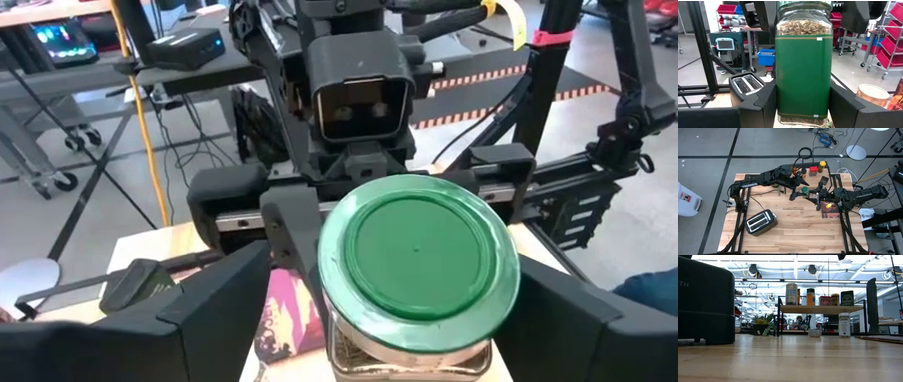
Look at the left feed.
In the left-right direction, how far is the green lid located at x=417, y=250 from the fingers (centimetres)?
Right: 0.6 centimetres.
What is the distance between the camera and the green lid located at x=417, y=250?
A. 7.3 centimetres
B. 14.4 centimetres
C. 28.5 centimetres
D. 3.7 centimetres
A.
In the gripper frame, how far must I translate up or down so I'm aligned with the green lid located at x=417, y=250 (centimetres)?
Up: 1.9 centimetres.
